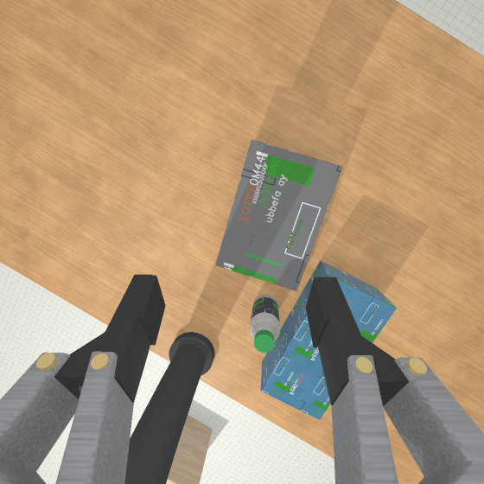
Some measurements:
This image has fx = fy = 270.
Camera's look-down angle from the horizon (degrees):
76
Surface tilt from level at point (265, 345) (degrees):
0
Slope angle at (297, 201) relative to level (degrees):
0
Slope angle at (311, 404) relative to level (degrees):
0
